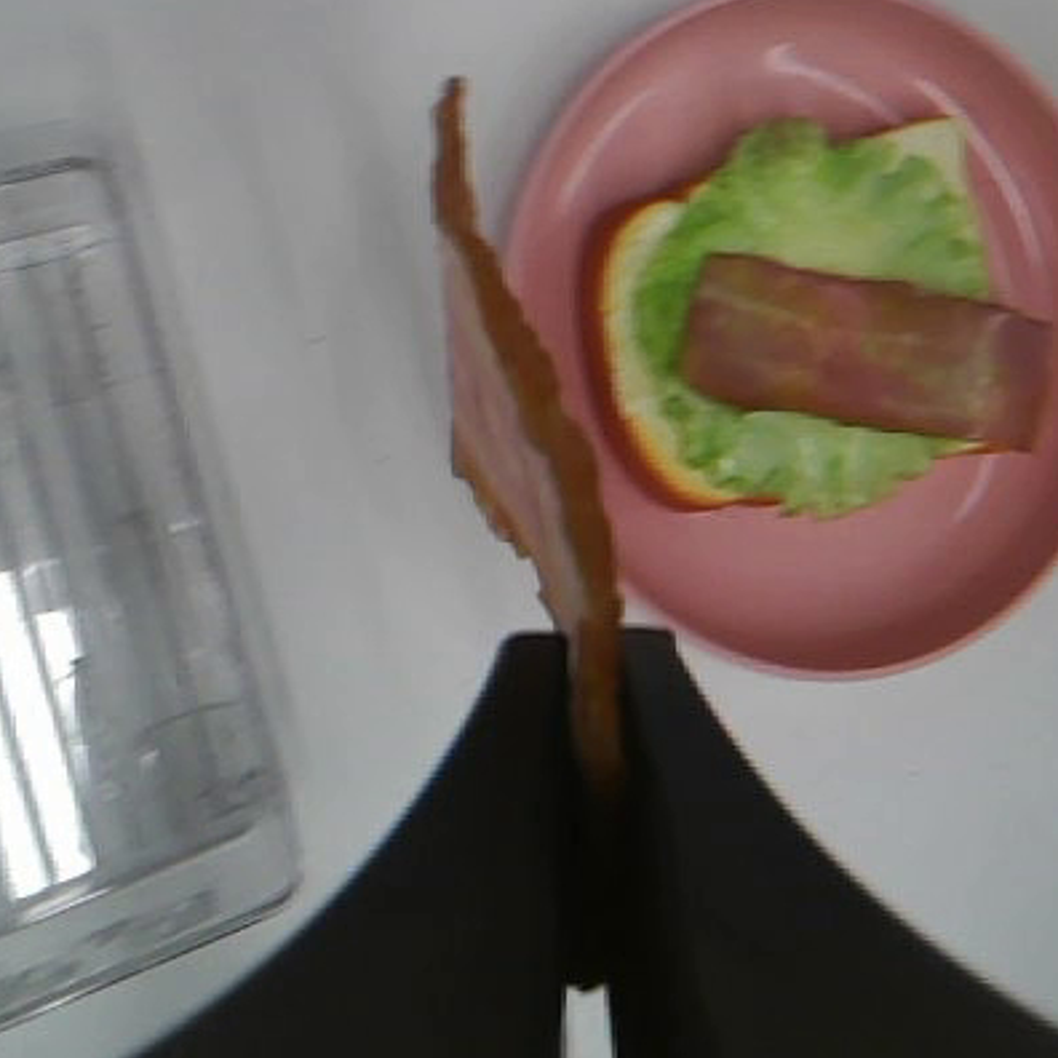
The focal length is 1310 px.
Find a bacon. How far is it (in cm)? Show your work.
Pixel: (888, 356)
Endpoints: (853, 421), (878, 282)
Size in pixels = sqrt((878 - 853)**2 + (421 - 282)**2) = 141 px
True size ~ 4.2 cm
Distance = focal length * true size / size in pixels = 1310 * 4.2 / 141 = 39.0 cm
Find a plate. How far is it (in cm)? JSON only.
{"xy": [869, 591], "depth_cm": 41.1}
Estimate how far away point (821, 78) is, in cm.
41.5
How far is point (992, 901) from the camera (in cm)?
43.0
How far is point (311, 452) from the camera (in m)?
0.37
